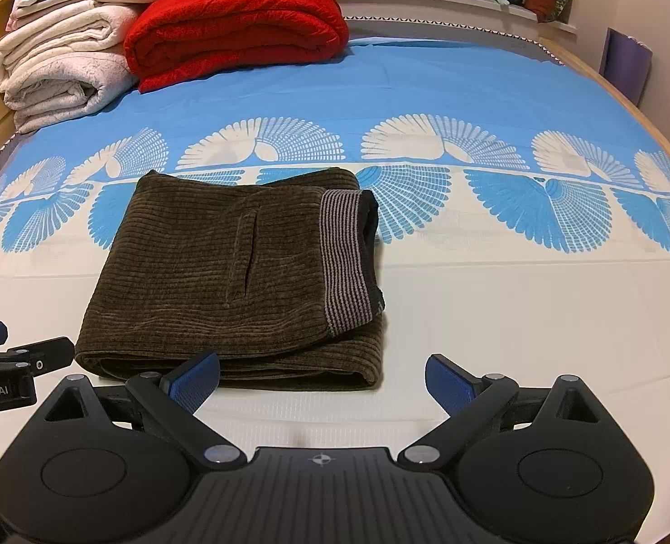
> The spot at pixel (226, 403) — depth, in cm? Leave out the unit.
27.2
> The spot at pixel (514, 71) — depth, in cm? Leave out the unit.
72.0
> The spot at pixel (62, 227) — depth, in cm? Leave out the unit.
44.1
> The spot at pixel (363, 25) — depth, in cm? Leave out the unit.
91.0
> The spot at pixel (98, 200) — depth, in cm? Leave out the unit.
47.1
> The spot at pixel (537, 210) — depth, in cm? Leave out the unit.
40.6
